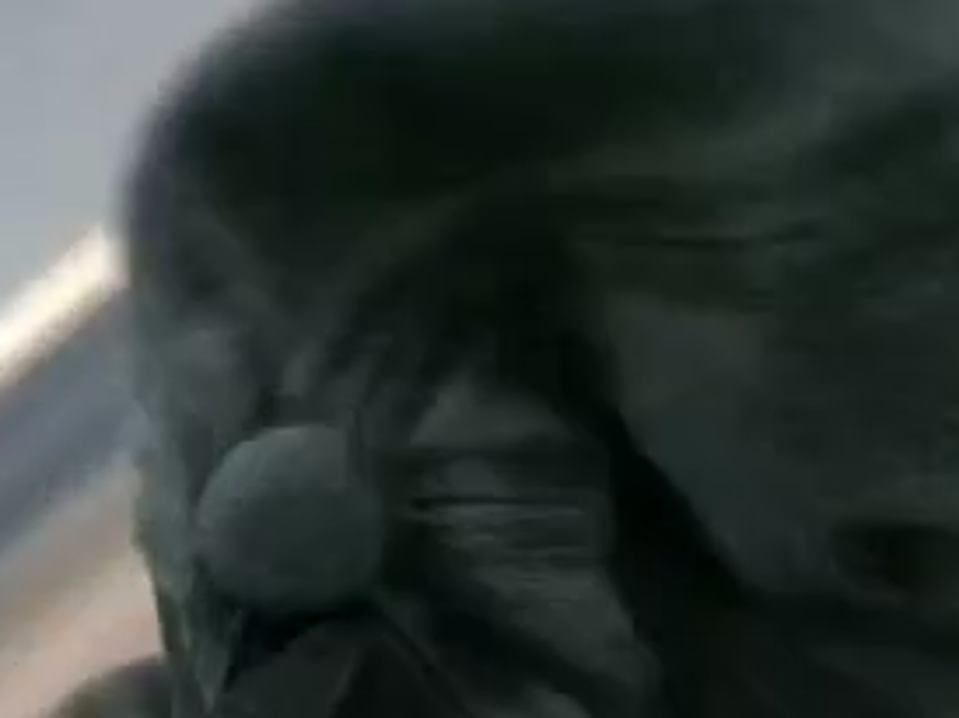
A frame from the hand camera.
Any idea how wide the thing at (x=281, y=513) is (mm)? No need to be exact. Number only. 16
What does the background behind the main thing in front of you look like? It is a blurry, pale background with a bright diagonal streak, and it's too unclear to say where it is.
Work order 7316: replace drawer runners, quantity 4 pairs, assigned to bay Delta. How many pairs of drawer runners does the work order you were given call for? The work order calls for 4 pairs of drawer runners.
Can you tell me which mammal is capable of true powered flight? The bat
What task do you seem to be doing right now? I can't tell what the task is, as a dark, unclear object very close to the camera fills most of the view.
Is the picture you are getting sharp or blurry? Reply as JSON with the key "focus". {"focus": "blurry"}
